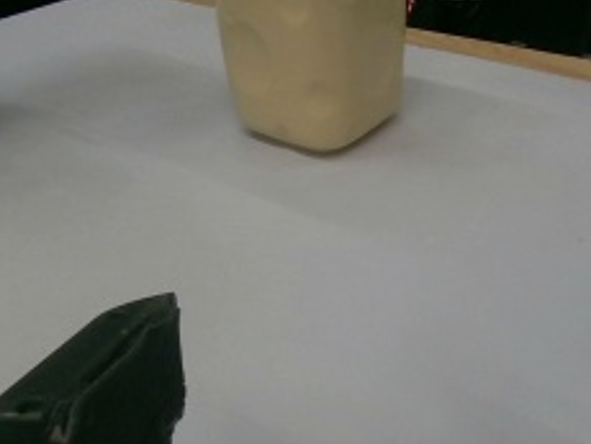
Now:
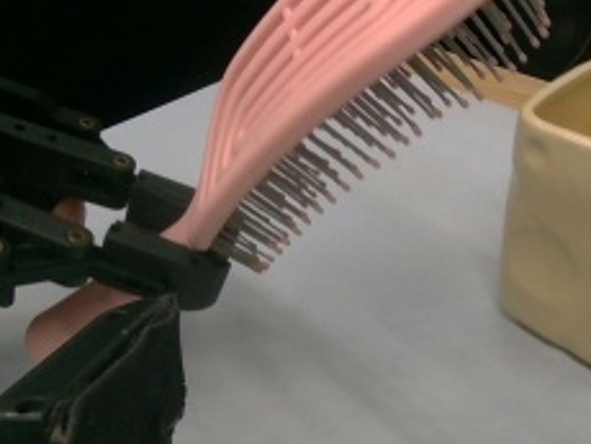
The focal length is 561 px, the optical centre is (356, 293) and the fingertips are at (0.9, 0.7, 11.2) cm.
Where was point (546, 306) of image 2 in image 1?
[260, 101]
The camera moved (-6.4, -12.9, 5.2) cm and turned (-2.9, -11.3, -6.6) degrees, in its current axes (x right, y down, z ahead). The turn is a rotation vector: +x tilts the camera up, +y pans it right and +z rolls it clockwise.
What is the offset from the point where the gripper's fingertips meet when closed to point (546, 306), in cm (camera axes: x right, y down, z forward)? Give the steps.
Match in image 1: (260, 101)
Lens distortion: small
Without the rotation = (260, 101) rotated by (2.9, 11.3, 6.6) degrees = (395, 67)
Shift in y = 67 - 306 = -239 px
Pixels from centre = 67 - 293 = -226 px
Depth = (focal length * move down - pixels from centre * move ahead) / shift = (561 * (-12.9) - (-226) * 5.2) / (-239) = (-7236.9 - (-1175.2)) / (-239) = -6061.7 / (-239) = 25.4 cm
Right of the camera = (x - centre x) * depth / focal length = (546 - 356) * 25.4 / 561 = 8.6 cm
Down from the camera = (y - centre y) * depth / focal length = (306 - 293) * 25.4 / 561 = 0.6 cm
From the fingertips = (right, down, depth) - fingertips = (8.6, 0.6, 25.4) - (0.9, 0.7, 11.2) = (7.7, -0.1, 14.2) cm
Between the fingers? no
